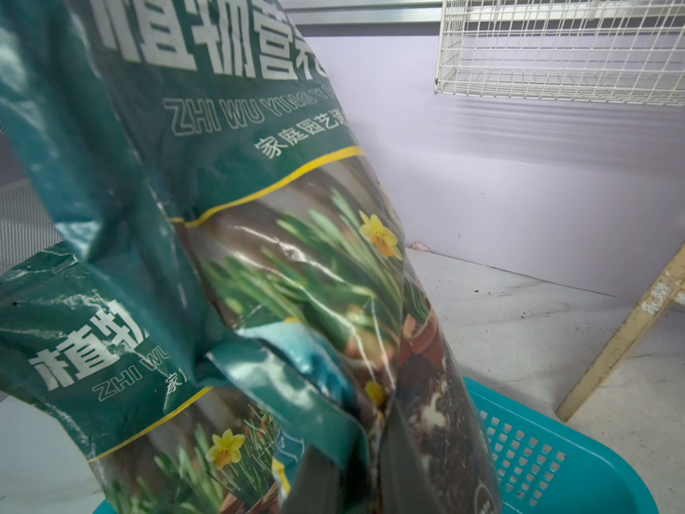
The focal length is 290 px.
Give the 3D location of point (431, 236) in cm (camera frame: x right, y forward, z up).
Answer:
(18.0, 57.0, 3.9)

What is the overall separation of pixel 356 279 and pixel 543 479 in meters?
0.309

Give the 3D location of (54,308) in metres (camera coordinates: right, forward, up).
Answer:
(-0.184, 0.195, -0.031)

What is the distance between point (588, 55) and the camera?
331 mm

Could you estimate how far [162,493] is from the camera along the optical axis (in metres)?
0.177

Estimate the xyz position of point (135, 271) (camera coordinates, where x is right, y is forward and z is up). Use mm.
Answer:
(-46, 67, -3)

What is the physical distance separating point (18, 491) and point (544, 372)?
636 mm

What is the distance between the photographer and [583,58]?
0.336 meters

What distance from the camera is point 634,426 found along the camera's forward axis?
1.084 feet

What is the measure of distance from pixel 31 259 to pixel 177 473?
167mm

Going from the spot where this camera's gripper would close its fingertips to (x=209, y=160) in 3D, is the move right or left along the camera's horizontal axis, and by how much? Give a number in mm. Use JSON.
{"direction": "left", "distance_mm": 45}

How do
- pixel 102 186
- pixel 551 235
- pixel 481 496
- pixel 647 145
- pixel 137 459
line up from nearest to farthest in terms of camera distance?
pixel 102 186 < pixel 481 496 < pixel 137 459 < pixel 647 145 < pixel 551 235

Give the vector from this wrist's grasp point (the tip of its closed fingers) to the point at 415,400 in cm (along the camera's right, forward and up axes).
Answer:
(1.9, 0.0, 0.4)

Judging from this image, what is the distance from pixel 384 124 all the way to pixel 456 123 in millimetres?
120

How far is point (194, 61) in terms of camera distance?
8.5 centimetres

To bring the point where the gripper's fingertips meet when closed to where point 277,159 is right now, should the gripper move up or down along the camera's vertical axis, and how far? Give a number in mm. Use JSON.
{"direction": "up", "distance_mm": 80}

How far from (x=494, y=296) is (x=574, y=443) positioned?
0.287m

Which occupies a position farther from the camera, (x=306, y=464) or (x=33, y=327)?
(x=33, y=327)

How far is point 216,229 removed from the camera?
83mm

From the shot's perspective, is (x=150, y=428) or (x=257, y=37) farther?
(x=150, y=428)

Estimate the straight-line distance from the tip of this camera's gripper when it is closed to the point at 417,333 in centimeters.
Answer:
3.4

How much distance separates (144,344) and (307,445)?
0.183m

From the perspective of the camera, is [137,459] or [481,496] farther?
[137,459]

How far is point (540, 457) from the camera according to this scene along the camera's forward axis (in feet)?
0.831

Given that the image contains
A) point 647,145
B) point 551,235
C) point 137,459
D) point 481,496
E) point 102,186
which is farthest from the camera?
point 551,235

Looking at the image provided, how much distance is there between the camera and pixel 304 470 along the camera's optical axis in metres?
0.065

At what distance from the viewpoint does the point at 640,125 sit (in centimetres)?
34.7
